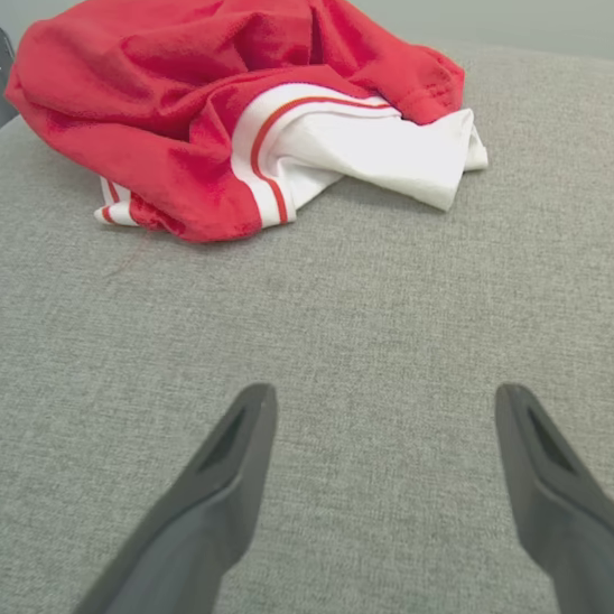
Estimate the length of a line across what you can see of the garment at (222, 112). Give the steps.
Actual span ≈ 20.8 cm
Endpoints: (27, 122), (460, 102)
Span in pixels = √((460 - 27)² + (122 - 102)²) = 433 px
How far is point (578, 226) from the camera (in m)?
0.24
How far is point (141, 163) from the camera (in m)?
0.22
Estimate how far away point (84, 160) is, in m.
0.23
